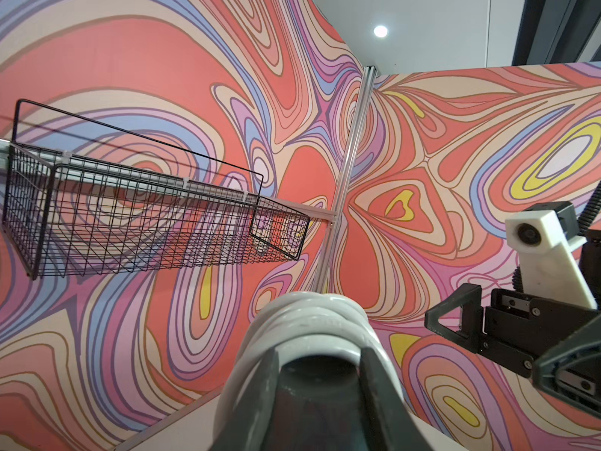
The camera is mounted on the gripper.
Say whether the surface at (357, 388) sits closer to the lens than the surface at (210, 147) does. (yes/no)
Yes.
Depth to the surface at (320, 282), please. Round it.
Looking through the camera, the surface at (320, 282) is about 95 cm away.
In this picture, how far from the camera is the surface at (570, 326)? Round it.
The surface at (570, 326) lies at roughly 20 cm from the camera.
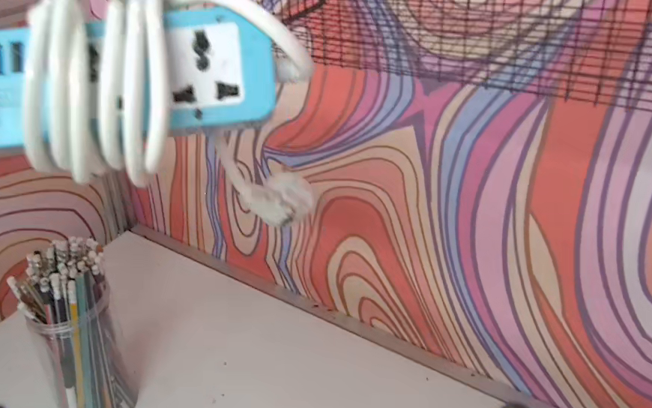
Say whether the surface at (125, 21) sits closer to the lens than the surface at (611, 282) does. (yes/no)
Yes.
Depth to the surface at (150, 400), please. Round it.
Looking through the camera, the surface at (150, 400) is about 57 cm away.
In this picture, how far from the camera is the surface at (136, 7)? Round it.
The surface at (136, 7) lies at roughly 20 cm from the camera.
